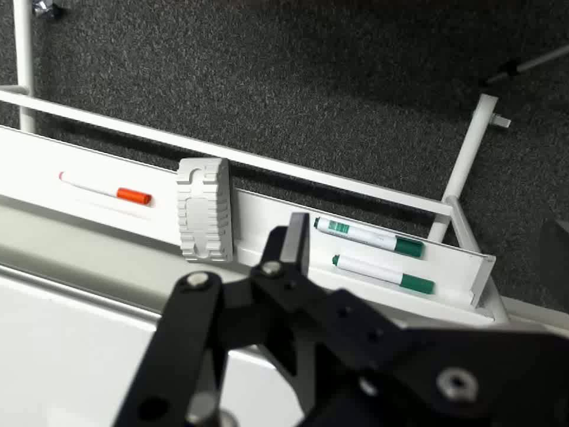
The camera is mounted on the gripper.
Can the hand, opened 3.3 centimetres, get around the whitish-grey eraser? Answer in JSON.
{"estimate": false}

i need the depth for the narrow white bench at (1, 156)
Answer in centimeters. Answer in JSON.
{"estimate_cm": 60.9}

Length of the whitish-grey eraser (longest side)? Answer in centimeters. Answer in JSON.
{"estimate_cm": 12.8}

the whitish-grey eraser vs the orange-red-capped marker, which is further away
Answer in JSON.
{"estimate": "orange-red-capped marker"}

